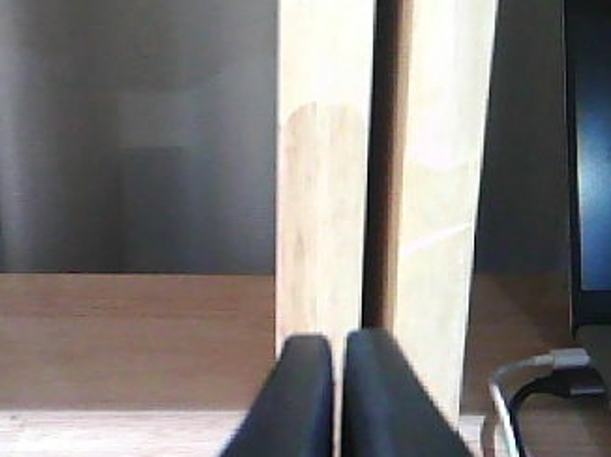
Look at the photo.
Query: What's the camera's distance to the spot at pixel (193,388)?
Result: That's 444 millimetres.
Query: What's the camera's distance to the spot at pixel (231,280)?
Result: That's 549 millimetres.
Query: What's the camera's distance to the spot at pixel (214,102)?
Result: That's 559 millimetres.
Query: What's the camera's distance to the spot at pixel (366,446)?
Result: That's 85 millimetres.
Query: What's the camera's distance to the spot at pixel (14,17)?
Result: That's 540 millimetres.
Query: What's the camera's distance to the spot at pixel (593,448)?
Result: That's 384 millimetres.
